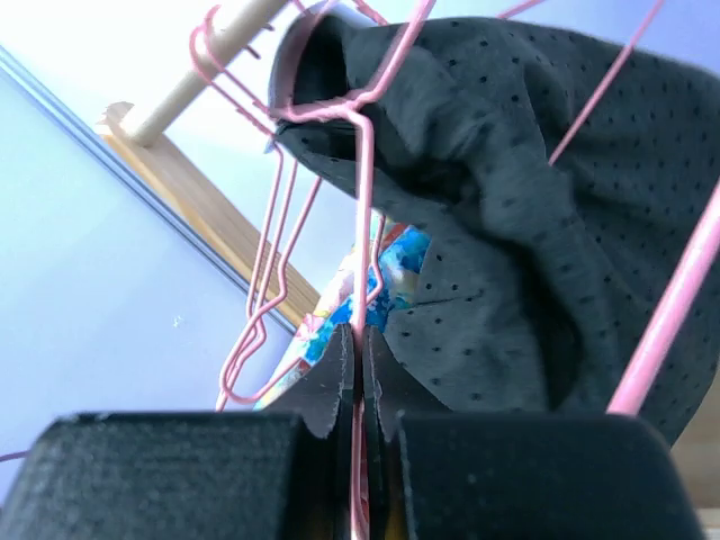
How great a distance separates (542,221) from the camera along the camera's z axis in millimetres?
222

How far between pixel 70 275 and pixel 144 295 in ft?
0.473

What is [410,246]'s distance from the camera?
32.8 cm

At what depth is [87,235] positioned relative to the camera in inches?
34.98

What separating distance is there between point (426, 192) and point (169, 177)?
0.844ft

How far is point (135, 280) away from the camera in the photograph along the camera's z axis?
0.937 meters

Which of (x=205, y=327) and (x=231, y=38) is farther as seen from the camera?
(x=205, y=327)

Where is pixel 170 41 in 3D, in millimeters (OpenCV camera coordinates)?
(-321, -387, 721)

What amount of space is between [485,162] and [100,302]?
88.8cm

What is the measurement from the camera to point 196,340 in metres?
1.006

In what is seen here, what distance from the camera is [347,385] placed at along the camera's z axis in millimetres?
92

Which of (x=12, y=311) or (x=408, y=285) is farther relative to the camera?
(x=12, y=311)

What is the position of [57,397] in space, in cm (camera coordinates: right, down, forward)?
(-55.2, 22.1, 78.4)

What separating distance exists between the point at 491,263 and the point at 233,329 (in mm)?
947

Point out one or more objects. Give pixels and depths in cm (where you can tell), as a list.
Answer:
- pink wire hanger (363, 203)
- blue floral garment (388, 264): 32.4 cm
- dark grey dotted fabric skirt (506, 203): 22.2 cm

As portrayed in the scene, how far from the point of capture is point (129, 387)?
877mm

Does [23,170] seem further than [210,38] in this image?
Yes

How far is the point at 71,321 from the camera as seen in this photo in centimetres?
82.9
